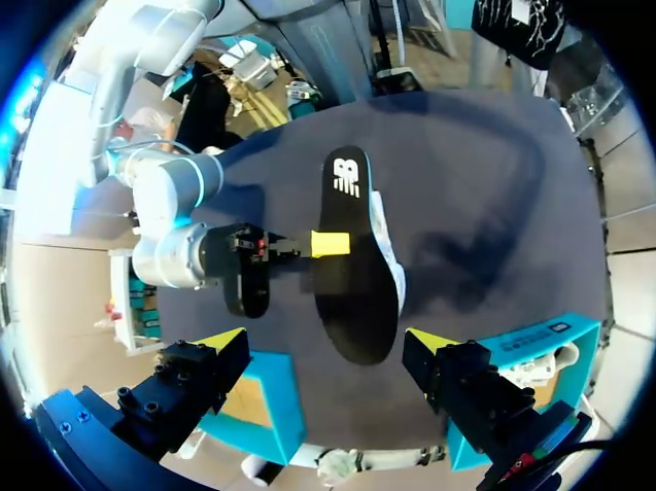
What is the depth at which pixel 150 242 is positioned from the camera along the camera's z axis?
10.39 inches

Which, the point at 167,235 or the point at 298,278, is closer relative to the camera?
the point at 167,235

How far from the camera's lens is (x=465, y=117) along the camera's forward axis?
405 mm

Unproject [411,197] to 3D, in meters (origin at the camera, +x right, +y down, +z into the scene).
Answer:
(0.182, -0.106, 0.445)

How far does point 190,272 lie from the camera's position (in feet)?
0.803

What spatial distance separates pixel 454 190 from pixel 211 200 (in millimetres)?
699

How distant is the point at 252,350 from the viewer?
1.766 feet

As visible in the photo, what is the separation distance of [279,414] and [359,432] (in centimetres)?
23.3

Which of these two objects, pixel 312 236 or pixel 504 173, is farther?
pixel 504 173

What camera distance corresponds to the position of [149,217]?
0.823 ft

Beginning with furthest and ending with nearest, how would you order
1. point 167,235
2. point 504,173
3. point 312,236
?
point 504,173 > point 167,235 > point 312,236

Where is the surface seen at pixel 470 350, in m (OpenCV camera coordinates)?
(0.054, 0.039, 0.063)

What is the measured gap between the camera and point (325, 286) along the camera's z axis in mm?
231

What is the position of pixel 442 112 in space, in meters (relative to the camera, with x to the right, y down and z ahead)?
(0.294, -0.343, 0.427)

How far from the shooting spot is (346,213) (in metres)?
0.236

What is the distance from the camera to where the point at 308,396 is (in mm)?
476

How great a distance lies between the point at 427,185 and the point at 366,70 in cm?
64.7

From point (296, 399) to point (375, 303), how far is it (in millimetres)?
456

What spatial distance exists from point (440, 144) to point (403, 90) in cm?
80.0

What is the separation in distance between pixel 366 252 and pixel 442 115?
0.470m

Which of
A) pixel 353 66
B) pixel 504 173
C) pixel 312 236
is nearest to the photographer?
pixel 312 236

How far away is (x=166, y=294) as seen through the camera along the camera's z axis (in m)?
0.696

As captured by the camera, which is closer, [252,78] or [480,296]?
[480,296]
